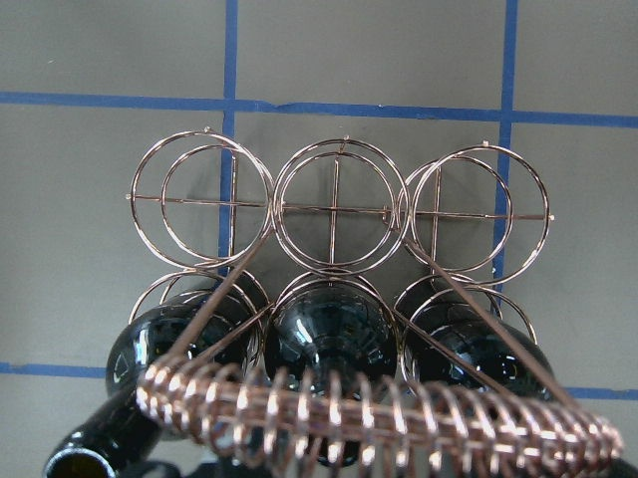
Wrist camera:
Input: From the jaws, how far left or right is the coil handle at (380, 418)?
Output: Right by 0.1 inches
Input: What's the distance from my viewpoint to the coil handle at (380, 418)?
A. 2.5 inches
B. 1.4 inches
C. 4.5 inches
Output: C
